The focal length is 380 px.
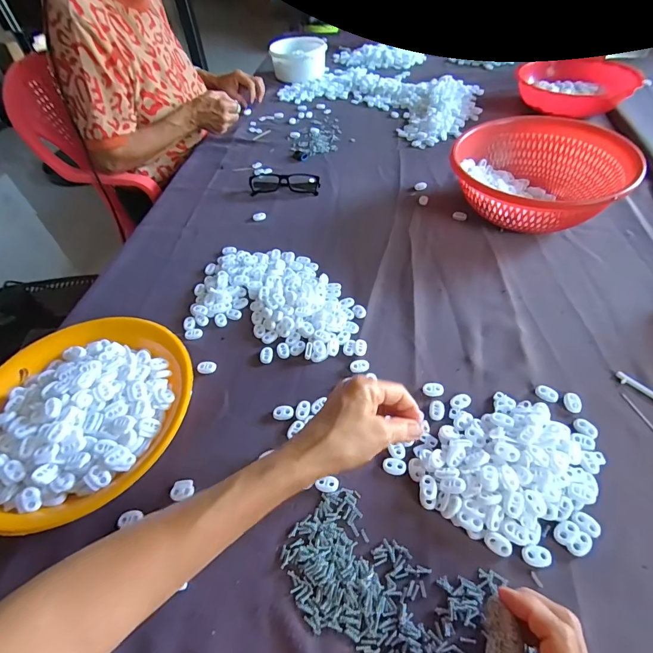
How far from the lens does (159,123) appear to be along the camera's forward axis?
845mm

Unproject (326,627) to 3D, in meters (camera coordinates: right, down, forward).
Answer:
(0.000, 0.238, 0.300)

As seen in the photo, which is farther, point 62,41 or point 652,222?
point 62,41

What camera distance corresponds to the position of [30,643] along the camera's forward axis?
213mm

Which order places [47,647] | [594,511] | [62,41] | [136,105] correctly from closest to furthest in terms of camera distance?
[47,647]
[594,511]
[62,41]
[136,105]

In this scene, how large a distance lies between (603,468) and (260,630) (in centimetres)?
34.5

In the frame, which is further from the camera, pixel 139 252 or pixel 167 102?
pixel 167 102

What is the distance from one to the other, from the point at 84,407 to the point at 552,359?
0.531 m

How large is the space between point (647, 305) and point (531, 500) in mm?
344

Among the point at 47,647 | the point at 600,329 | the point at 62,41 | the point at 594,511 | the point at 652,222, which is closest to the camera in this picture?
the point at 47,647

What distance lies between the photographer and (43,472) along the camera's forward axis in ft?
1.178

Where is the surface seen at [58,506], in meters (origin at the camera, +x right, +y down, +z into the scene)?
(-0.249, 0.167, 0.353)

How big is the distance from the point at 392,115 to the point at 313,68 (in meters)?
0.366

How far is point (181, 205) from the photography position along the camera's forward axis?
2.346ft

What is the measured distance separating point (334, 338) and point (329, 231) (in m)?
0.246

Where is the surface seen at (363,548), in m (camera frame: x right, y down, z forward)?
(0.032, 0.195, 0.334)

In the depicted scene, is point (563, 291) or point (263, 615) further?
point (563, 291)

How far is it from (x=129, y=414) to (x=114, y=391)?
0.125 ft

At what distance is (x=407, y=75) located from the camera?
116.7 cm

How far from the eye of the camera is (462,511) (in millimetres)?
339

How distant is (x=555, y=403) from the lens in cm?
41.3

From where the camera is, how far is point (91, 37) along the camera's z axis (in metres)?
0.681

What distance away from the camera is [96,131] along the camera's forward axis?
29.97 inches
